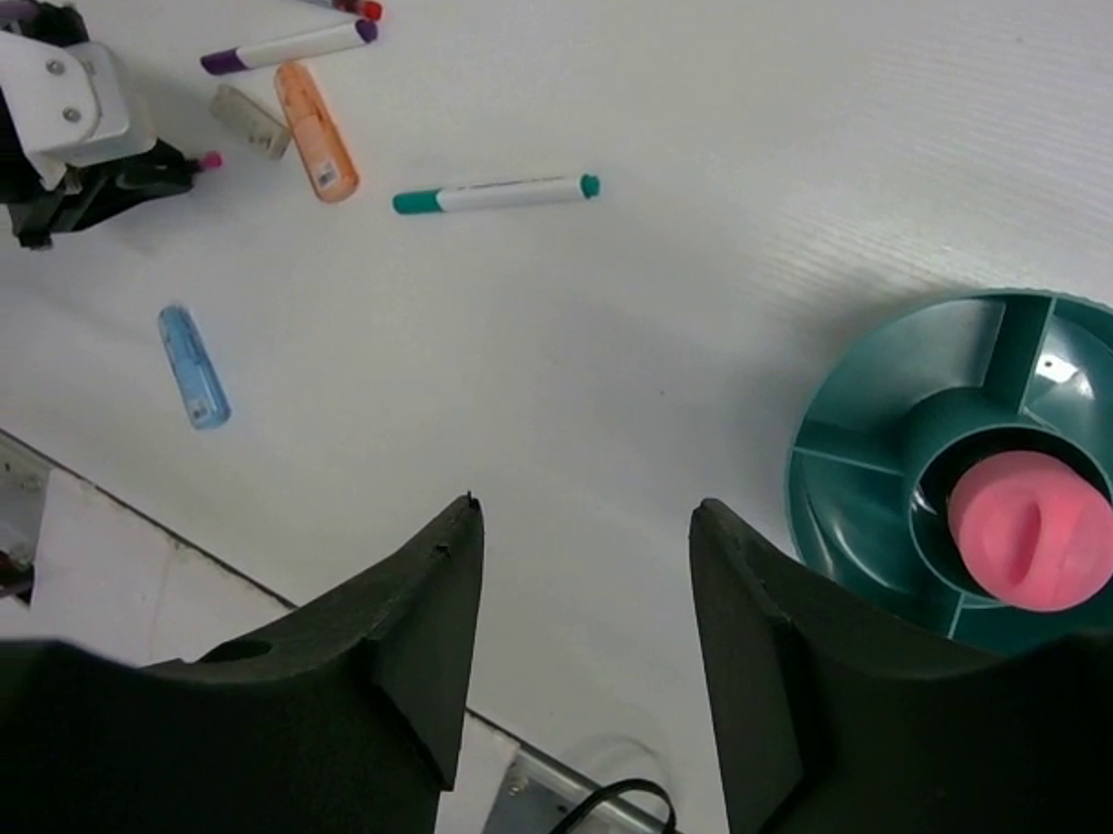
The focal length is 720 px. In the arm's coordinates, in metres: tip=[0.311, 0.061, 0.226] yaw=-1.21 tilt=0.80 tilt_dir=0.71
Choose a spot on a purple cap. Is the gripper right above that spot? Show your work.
Purple cap: at (222, 61)
Going straight down, the gripper lands at: (742, 398)
Error right in the picture ≈ -0.317 m
Error up in the picture ≈ 0.200 m
Picture right, in the arm's axes = (cos(yaw), sin(yaw)) = (cos(-1.21), sin(-1.21)) = (0.353, -0.936)
Picture up, in the arm's axes = (-sin(yaw), cos(yaw)) = (0.936, 0.353)
Move = error right · picture right + error up · picture up = -0.317 · (0.353, -0.936) + 0.200 · (0.936, 0.353) = (0.075, 0.367) m
New position = tip + move = (0.311, 0.061) + (0.075, 0.367) = (0.386, 0.428) m
Length of the move = √(0.075² + 0.367²) = 0.375 m
Lined up (within 0.02 m)? 0.375 ≥ 0.02, so no
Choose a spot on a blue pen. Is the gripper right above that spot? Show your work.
Blue pen: at (202, 391)
Going straight down, the gripper lands at: (742, 398)
Error right in the picture ≈ -0.351 m
Error up in the picture ≈ -0.004 m
Picture right, in the arm's axes = (cos(yaw), sin(yaw)) = (cos(-1.21), sin(-1.21)) = (0.353, -0.936)
Picture up, in the arm's axes = (-sin(yaw), cos(yaw)) = (0.936, 0.353)
Move = error right · picture right + error up · picture up = -0.351 · (0.353, -0.936) + (-0.004) · (0.936, 0.353) = (-0.128, 0.327) m
New position = tip + move = (0.311, 0.061) + (-0.128, 0.327) = (0.183, 0.388) m
Length of the move = √((-0.128)² + 0.327²) = 0.351 m
Lined up (within 0.02 m)? 0.351 ≥ 0.02, so no
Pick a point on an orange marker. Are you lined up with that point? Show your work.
Orange marker: at (323, 153)
Going straight down, the gripper lands at: (742, 398)
Error right in the picture ≈ -0.244 m
Error up in the picture ≈ 0.139 m
Picture right, in the arm's axes = (cos(yaw), sin(yaw)) = (cos(-1.21), sin(-1.21)) = (0.353, -0.936)
Picture up, in the arm's axes = (-sin(yaw), cos(yaw)) = (0.936, 0.353)
Move = error right · picture right + error up · picture up = -0.244 · (0.353, -0.936) + 0.139 · (0.936, 0.353) = (0.044, 0.277) m
New position = tip + move = (0.311, 0.061) + (0.044, 0.277) = (0.355, 0.338) m
Length of the move = √(0.044² + 0.277²) = 0.280 m
Lined up (within 0.02 m)? 0.280 ≥ 0.02, so no
